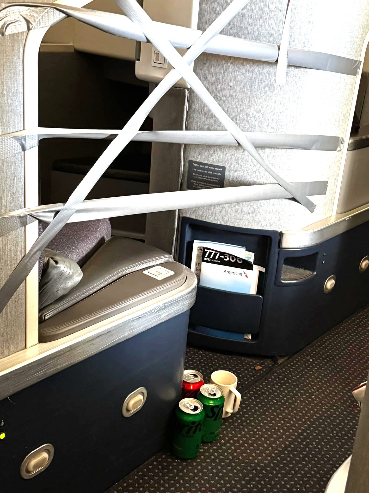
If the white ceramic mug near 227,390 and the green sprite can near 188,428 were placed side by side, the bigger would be the green sprite can.
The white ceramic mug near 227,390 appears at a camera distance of 187 centimeters.
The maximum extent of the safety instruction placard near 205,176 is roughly 9 centimeters.
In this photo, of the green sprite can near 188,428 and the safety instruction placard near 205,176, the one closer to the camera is the green sprite can.
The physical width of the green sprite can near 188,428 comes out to 6 centimeters.
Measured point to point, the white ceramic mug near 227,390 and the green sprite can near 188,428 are 18 centimeters apart.
